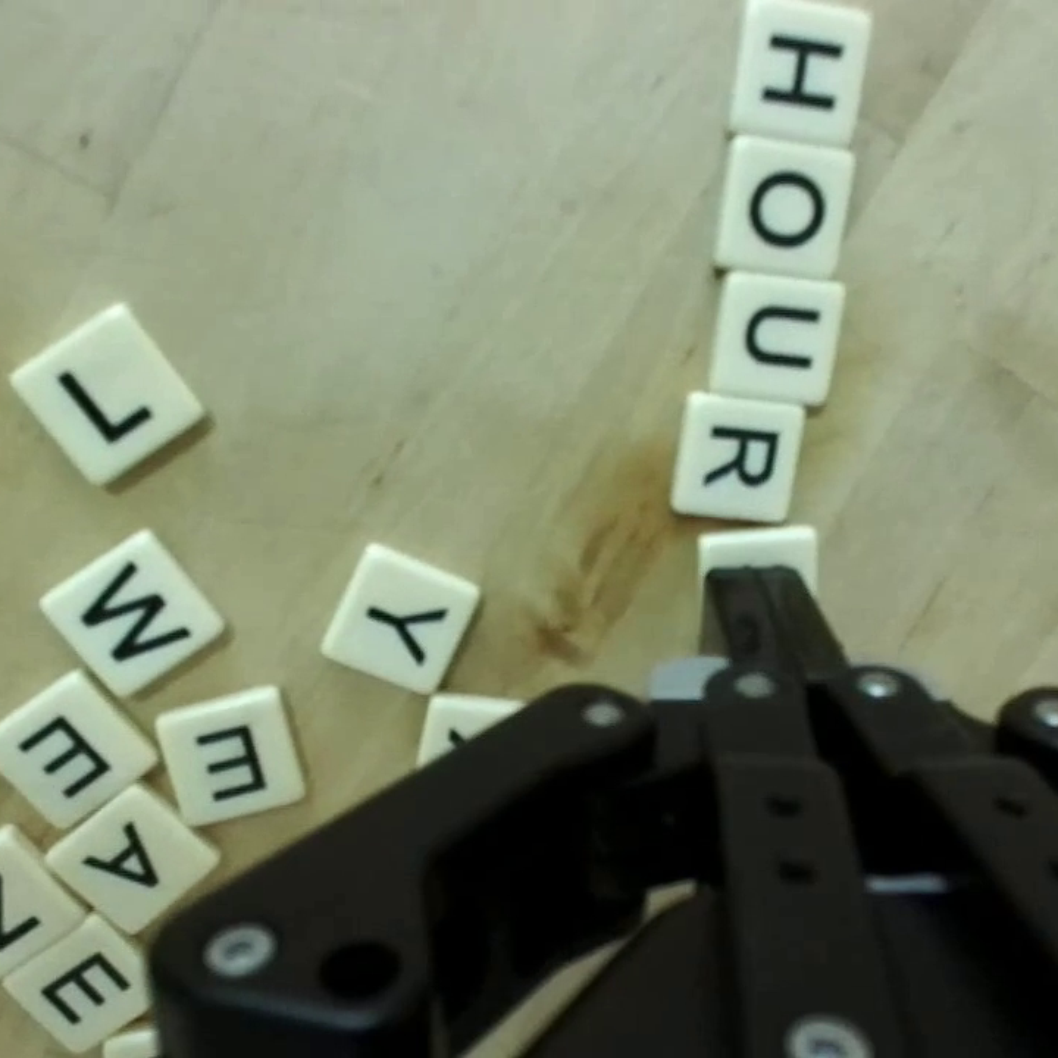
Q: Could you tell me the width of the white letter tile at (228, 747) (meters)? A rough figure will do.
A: About 0.02m.
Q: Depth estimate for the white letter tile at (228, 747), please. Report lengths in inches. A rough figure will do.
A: About 6in.
